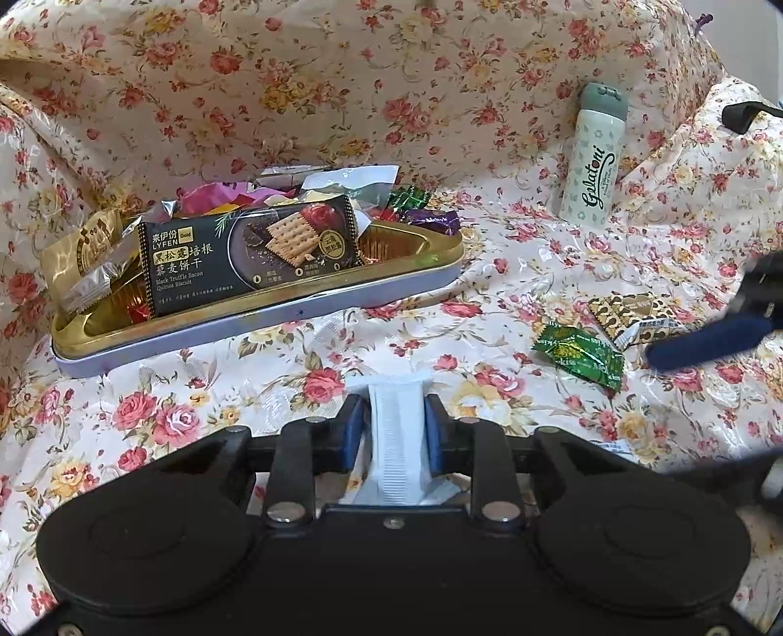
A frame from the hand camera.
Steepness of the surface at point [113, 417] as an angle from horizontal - 0 deg
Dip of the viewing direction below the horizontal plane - 38 deg
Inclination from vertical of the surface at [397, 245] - 42 deg
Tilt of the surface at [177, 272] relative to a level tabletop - 52 deg
